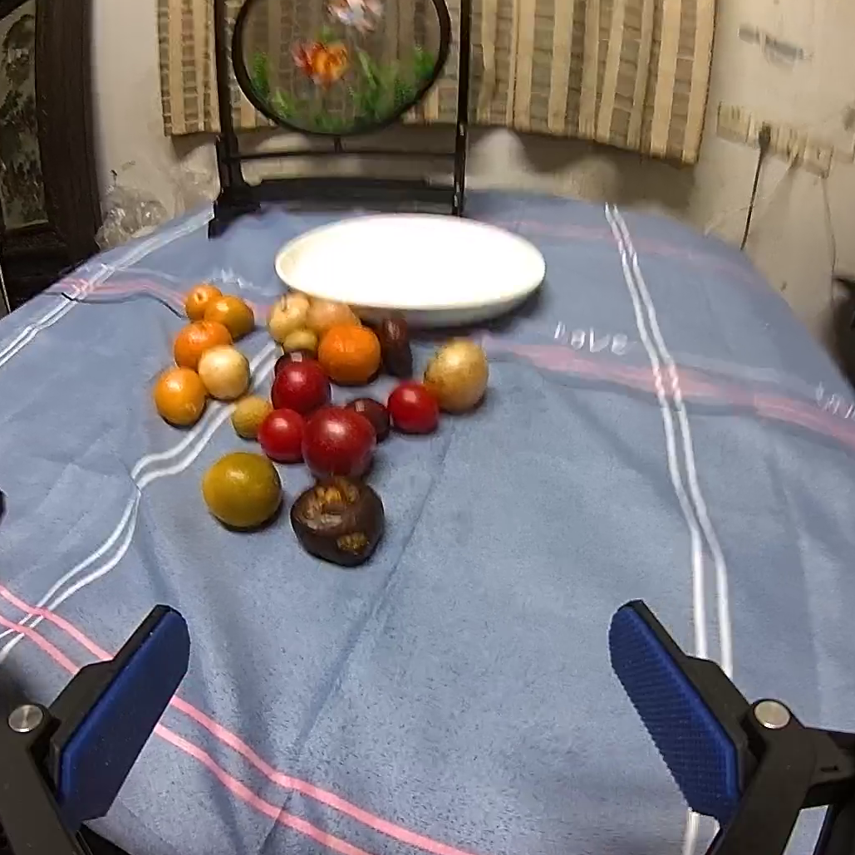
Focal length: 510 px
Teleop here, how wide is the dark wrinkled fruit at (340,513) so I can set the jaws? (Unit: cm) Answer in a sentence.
The span of the dark wrinkled fruit at (340,513) from edge to edge is 4.5 cm.
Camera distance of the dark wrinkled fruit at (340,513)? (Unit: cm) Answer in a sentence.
Relative to the camera, the dark wrinkled fruit at (340,513) sits at a depth of 23.7 cm.
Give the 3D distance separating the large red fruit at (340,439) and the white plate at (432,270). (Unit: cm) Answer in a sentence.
The estimated distance from the white plate at (432,270) to the large red fruit at (340,439) is 30.7 cm.
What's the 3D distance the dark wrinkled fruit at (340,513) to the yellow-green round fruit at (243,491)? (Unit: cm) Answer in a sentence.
As the crow flies, the dark wrinkled fruit at (340,513) to the yellow-green round fruit at (243,491) is 5.1 cm.
